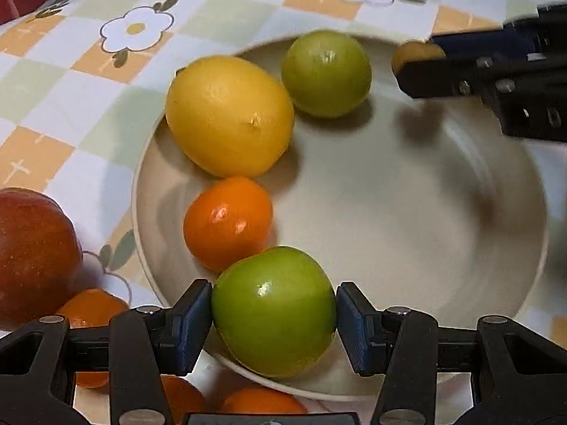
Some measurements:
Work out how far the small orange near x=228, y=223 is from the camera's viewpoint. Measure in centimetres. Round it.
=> 18 centimetres.
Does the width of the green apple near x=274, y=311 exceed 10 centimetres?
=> No.
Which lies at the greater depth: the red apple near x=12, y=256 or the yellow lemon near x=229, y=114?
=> The yellow lemon.
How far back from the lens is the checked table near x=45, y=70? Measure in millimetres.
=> 284 millimetres.
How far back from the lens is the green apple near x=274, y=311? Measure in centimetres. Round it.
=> 13 centimetres.
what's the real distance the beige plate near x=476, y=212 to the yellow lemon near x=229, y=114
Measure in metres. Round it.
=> 0.13 metres.
